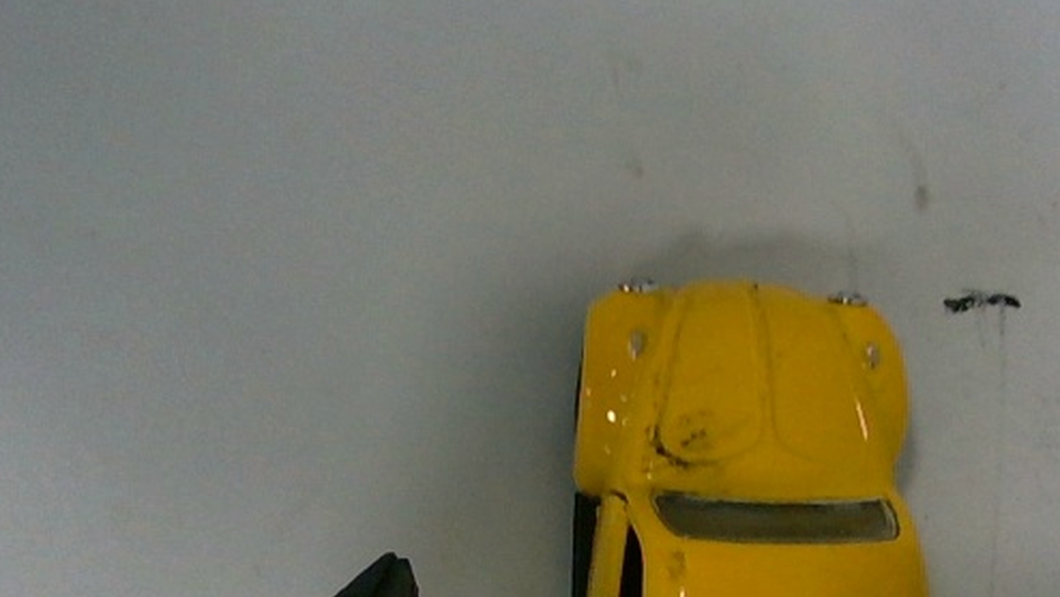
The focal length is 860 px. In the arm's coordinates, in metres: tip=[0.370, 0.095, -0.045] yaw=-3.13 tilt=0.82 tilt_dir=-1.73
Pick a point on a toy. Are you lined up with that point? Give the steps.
Toy: pixel (752, 576)
Spot straight below the gripper: (722, 560)
Gap right in the picture ≈ 0.002 m
Gap up in the picture ≈ -0.002 m
Picture right, in the arm's axes = (cos(yaw), sin(yaw)) = (cos(-3.13), sin(-3.13)) = (-1.000, -0.012)
Picture up, in the arm's axes = (-sin(yaw), cos(yaw)) = (0.012, -1.000)
Move = gap right * picture right + gap up * picture up = 0.002 * (-1.000, -0.012) + (-0.002) * (0.012, -1.000) = (-0.002, 0.002) m
New position = tip + move = (0.370, 0.095) + (-0.002, 0.002) = (0.368, 0.097) m
Distance to move = sqrt((-0.002)^2 + 0.002^2) = 0.003 m
Lined up (within 0.02 m)? 0.003 < 0.02, so yes
